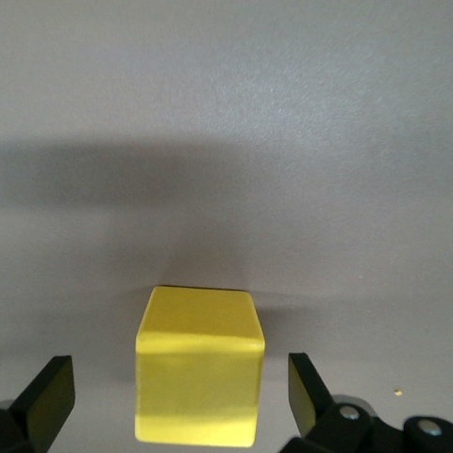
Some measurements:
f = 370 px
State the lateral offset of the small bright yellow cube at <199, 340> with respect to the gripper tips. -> About 0.8 centimetres right.
